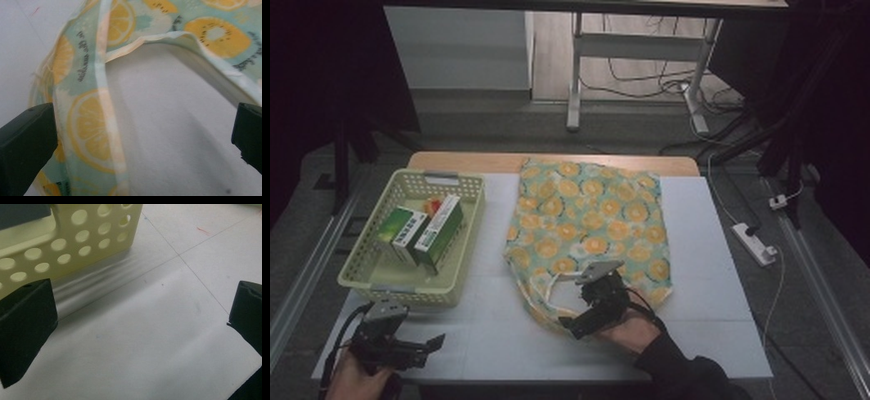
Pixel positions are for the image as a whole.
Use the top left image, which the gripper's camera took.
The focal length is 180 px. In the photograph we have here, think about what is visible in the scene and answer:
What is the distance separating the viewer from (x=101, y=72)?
0.115 meters

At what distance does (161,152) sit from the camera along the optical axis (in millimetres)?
115

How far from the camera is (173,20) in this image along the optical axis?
0.147m

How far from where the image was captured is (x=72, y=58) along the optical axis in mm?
115

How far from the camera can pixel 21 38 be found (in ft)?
0.526

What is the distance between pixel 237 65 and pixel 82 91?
0.108 meters

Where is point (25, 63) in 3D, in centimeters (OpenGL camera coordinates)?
(-9.0, 3.0, -14.9)

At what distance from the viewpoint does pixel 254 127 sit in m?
0.076

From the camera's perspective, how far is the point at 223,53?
0.132 metres

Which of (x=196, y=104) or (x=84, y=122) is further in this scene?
(x=196, y=104)

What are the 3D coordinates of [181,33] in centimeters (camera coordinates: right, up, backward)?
(3.9, 5.0, -13.8)

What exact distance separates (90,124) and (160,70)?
6.9cm

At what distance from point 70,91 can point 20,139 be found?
49 mm

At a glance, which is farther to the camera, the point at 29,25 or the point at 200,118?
the point at 29,25

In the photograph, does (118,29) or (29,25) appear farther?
(29,25)

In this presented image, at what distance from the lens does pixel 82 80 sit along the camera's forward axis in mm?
111

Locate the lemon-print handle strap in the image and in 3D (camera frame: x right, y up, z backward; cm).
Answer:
(95, 122), at (-2.1, -1.4, -10.2)

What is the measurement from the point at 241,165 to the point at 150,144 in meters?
0.056
